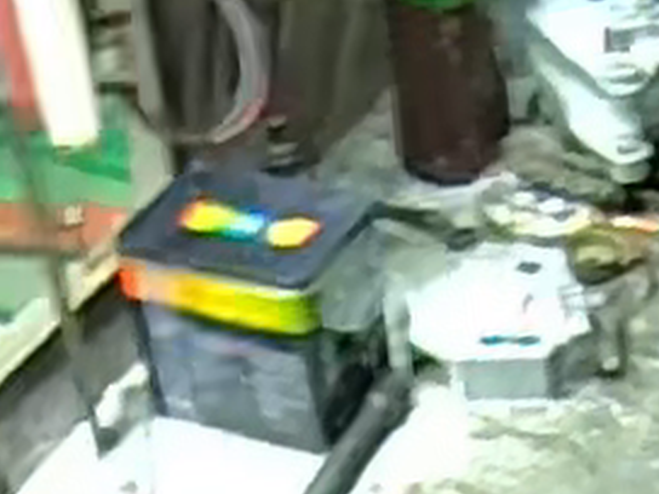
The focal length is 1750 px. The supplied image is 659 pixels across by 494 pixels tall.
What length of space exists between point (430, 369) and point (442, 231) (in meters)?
0.164

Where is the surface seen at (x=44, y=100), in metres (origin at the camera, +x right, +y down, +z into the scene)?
(-0.133, -0.069, 0.822)

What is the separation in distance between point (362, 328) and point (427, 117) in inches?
8.50

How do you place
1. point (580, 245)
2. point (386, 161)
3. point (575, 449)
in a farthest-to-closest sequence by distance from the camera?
point (386, 161) > point (580, 245) > point (575, 449)

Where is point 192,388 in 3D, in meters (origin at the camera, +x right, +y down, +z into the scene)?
(-0.079, 0.082, 1.028)

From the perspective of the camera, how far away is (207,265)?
0.968 metres

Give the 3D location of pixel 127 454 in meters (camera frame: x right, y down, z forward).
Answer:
(-0.117, 0.119, 1.023)

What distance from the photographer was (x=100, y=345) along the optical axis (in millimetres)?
1055

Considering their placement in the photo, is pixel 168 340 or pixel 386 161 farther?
pixel 386 161

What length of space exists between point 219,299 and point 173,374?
0.089 metres

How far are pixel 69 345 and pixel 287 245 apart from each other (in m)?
0.135

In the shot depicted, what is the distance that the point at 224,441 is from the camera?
1.027 meters

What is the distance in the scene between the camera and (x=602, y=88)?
3.600 feet

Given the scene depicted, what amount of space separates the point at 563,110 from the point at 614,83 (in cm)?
7.7

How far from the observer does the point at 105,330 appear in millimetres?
1054

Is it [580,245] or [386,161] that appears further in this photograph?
[386,161]

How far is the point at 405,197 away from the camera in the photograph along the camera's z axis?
1207 millimetres

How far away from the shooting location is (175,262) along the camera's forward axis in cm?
96.7

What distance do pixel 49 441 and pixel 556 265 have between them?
0.327 metres

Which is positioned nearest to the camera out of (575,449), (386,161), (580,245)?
(575,449)

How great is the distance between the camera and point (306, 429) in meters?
0.994

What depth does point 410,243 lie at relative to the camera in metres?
1.166
